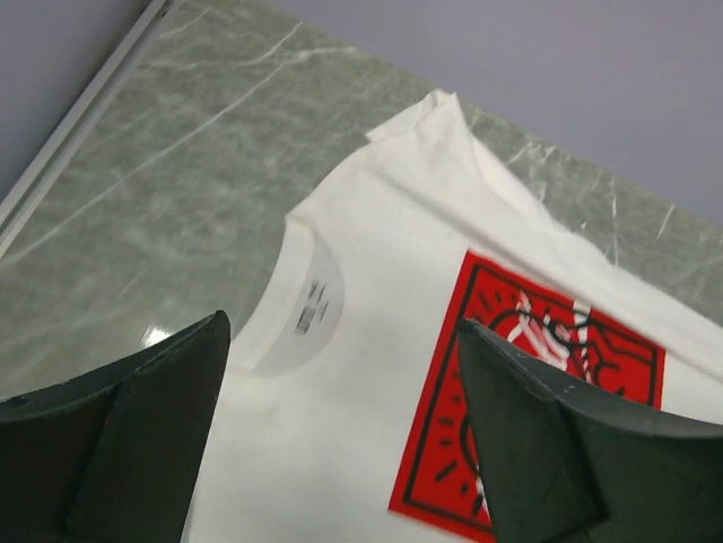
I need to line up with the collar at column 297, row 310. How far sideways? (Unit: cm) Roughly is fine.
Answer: Roughly 5 centimeters left.
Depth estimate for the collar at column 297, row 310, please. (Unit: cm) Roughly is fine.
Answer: It's roughly 39 centimeters from the lens.
